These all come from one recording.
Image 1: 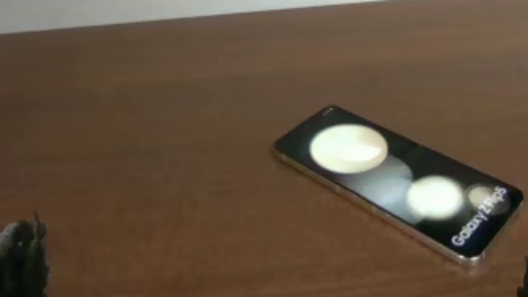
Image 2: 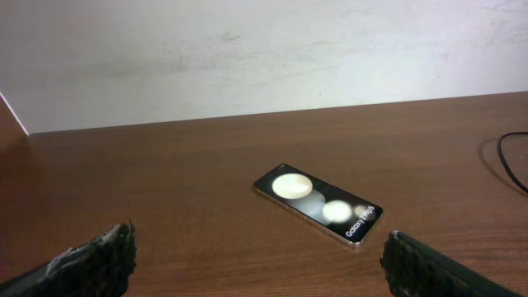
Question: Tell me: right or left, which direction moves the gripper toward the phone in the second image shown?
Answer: Right

